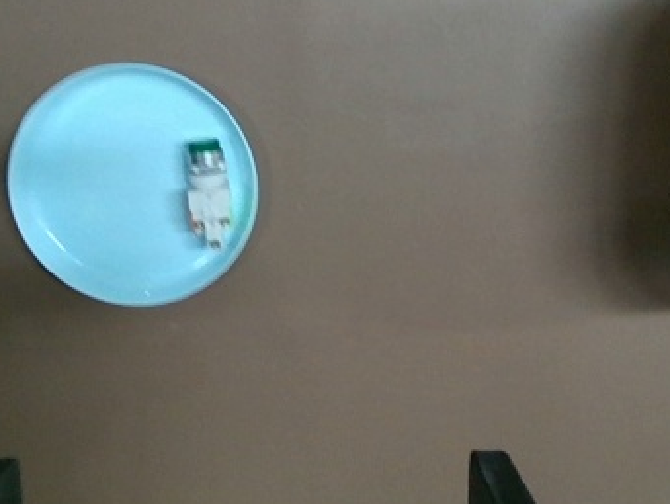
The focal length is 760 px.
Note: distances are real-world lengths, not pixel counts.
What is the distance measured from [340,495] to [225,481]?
0.10 metres

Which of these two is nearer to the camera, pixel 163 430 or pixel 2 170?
pixel 2 170

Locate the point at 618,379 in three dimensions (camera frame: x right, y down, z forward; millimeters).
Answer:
(237, 106, 656)

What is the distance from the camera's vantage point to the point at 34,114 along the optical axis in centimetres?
53.5

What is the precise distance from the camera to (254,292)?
60.6 cm

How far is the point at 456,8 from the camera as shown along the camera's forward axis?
550 mm

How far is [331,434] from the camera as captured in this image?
0.65 m

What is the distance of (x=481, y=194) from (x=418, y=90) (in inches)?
3.79

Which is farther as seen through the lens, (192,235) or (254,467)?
(254,467)

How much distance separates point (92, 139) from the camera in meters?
0.55

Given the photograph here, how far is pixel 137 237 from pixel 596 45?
14.86 inches

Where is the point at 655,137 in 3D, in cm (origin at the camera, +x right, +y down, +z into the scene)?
(24.8, -9.0, 59.3)

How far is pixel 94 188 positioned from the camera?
1.847ft

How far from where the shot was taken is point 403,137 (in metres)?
0.58

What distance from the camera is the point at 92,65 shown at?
0.54 metres

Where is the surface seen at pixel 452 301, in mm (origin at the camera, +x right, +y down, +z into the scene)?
(94, 39, 622)

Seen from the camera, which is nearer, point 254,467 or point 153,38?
point 153,38

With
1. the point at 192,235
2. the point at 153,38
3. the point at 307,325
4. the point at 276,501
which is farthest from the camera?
the point at 276,501

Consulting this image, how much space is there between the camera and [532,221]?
1.991ft

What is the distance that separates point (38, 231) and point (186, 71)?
166 millimetres

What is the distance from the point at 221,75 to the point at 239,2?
2.13 inches

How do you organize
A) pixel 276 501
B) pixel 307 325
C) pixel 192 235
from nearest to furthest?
pixel 192 235, pixel 307 325, pixel 276 501

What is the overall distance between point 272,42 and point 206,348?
25.0cm
